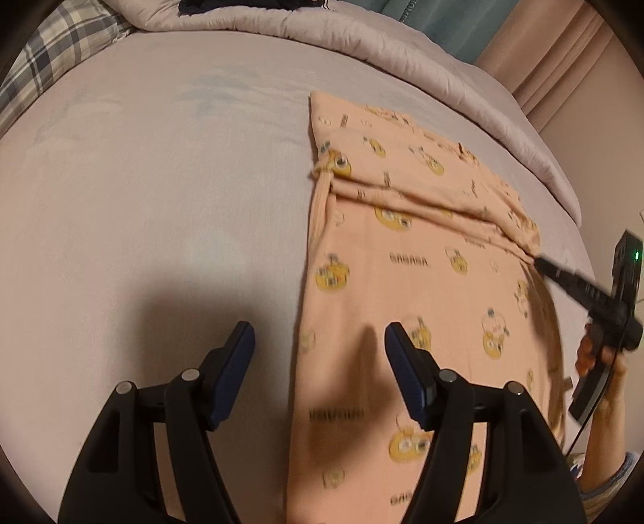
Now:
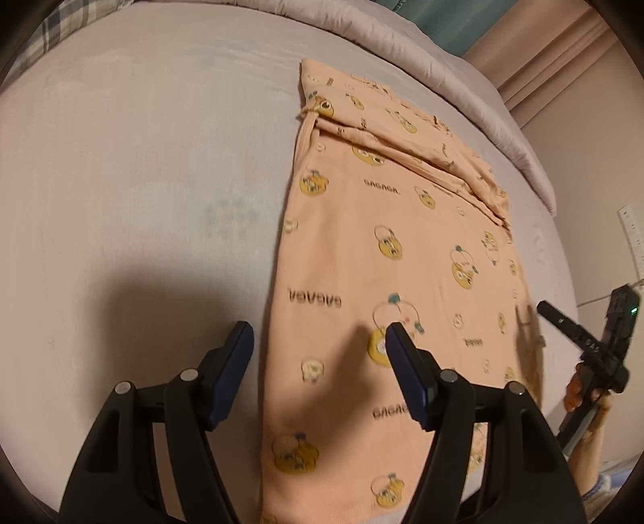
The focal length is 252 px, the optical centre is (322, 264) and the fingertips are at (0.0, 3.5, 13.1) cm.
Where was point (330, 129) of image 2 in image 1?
[348, 194]
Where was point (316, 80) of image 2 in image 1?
[328, 122]
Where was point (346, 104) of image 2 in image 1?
[365, 153]
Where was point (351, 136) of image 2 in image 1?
[374, 198]
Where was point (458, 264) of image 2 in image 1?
[489, 332]
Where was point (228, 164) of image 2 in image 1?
[231, 258]
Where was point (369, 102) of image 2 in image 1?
[390, 142]
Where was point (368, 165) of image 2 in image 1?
[394, 232]
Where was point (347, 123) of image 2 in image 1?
[367, 181]
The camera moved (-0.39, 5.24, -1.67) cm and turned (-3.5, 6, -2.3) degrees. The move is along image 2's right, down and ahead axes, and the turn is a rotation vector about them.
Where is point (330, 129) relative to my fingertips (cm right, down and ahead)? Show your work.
Same point in image 1: (348, 194)
Lens distortion: too large to triangulate
Depth by eye ≈ 19.1 cm
Right of the camera ≈ 0.7 cm
Down from the camera ≈ -11.4 cm
Offset = (right, down, depth) − fingertips = (0.7, -11.4, 19.1) − (0.0, 3.5, 13.1) = (0.7, -14.9, 6.0) cm
Would the fingertips close on that exact spot? no
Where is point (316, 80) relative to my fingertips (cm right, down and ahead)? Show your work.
Same point in image 1: (328, 122)
Lens distortion: too large to triangulate
Depth by eye ≈ 22.1 cm
Right of the camera ≈ -0.6 cm
Down from the camera ≈ -20.3 cm
Offset = (right, down, depth) − fingertips = (-0.6, -20.3, 22.1) − (0.0, 3.5, 13.1) = (-0.6, -23.8, 9.0) cm
Would the fingertips close on that exact spot? no
